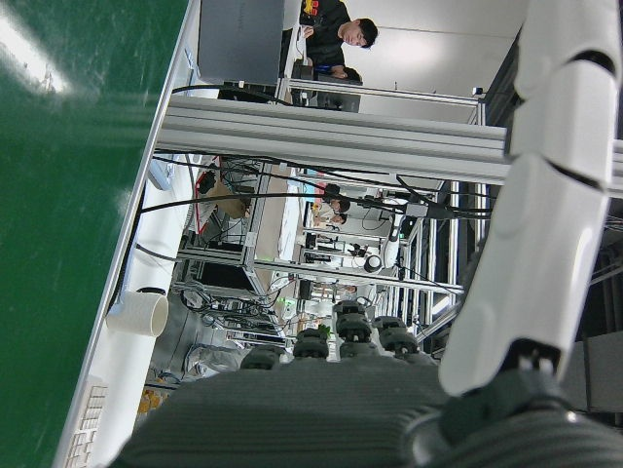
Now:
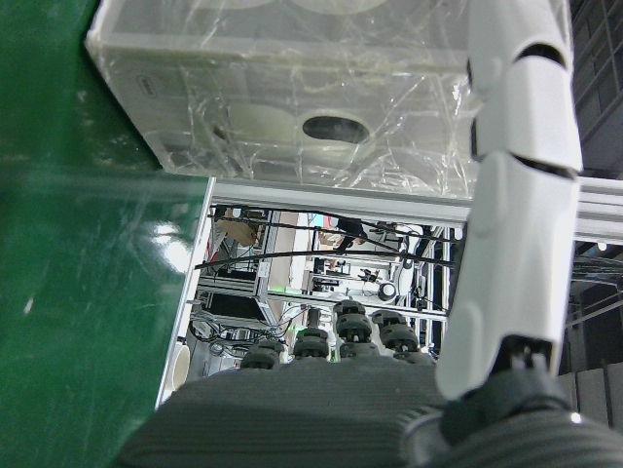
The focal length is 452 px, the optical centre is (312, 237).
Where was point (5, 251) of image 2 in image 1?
out of view
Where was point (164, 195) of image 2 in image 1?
[108, 120]
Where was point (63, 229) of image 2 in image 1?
[14, 125]
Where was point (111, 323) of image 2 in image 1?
[59, 209]
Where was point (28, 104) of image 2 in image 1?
out of view
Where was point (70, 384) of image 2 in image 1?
[24, 244]
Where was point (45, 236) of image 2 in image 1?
out of view
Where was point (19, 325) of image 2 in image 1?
out of view
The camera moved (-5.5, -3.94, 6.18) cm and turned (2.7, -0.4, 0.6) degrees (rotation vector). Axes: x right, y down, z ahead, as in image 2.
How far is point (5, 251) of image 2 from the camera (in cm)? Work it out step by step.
In image 1: out of view, so can't triangulate
Estimated depth: about 13.0 cm
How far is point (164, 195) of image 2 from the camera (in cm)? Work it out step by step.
In image 1: (108, 120)
Lens distortion: small
Without the rotation = (108, 120) rotated by (-2.7, 0.4, -0.6) degrees = (113, 145)
Parallax in x = 113 - 164 = -51 px
Pixels from centre = 113 - 312 = -199 px
Depth = (focal length * move right - pixels from centre * move ahead) / parallax = (452 * (-5.5) - (-199) * 6.18) / (-51) = (-2486 - (-1229.82)) / (-51) = -1256.18 / (-51) = 24.6 cm
